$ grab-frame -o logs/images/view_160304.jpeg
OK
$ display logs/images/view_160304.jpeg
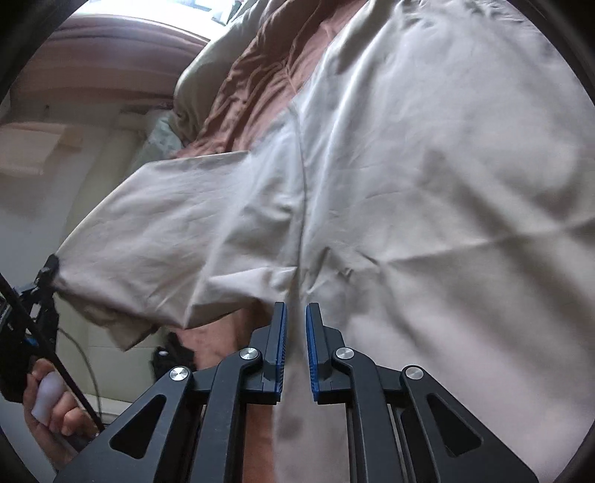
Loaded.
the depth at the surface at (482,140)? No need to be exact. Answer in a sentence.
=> That's 0.10 m.
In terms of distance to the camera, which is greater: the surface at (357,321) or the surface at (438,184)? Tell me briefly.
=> Farther: the surface at (357,321)
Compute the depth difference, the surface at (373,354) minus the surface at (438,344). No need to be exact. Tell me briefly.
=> 0.03 m behind.
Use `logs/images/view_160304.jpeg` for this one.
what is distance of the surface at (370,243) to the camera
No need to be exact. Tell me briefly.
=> Somewhere near 0.17 m.
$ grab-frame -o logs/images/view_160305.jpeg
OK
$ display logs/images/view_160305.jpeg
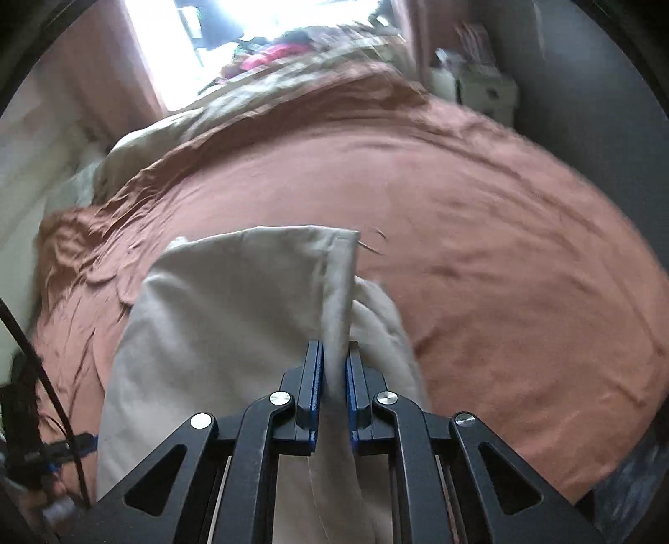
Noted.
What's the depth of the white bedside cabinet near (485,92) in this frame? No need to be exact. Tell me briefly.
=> Close to 0.93 m.
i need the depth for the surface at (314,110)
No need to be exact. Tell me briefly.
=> Estimated at 0.68 m.
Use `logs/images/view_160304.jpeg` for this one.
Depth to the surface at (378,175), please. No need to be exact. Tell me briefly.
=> 0.17 m.
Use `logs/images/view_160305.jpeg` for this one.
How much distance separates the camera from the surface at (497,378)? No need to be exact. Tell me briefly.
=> About 0.18 m from the camera.
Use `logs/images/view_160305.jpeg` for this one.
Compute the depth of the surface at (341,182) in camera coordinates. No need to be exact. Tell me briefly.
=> Close to 0.41 m.
